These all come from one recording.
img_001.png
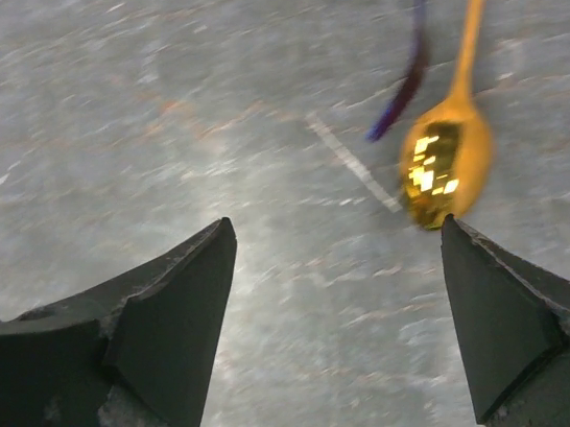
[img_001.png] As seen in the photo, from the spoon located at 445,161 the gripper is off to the left.
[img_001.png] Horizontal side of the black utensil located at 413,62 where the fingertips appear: left
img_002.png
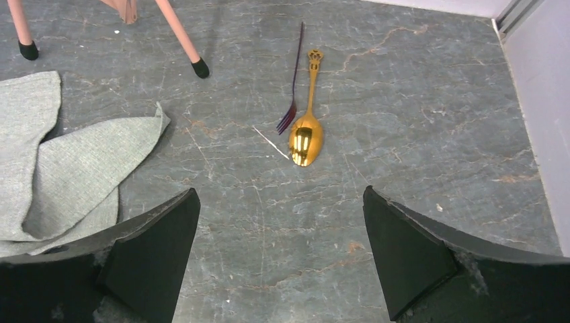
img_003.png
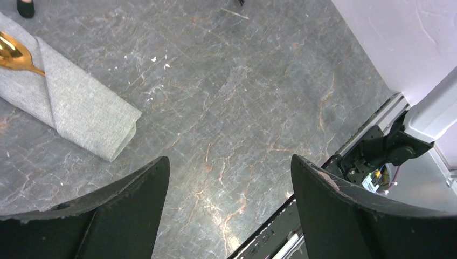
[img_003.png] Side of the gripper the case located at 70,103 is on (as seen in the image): left
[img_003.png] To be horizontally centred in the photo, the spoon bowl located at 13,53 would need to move right.
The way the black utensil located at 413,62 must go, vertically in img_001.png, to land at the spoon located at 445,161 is down.
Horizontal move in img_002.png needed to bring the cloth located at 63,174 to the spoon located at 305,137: right.
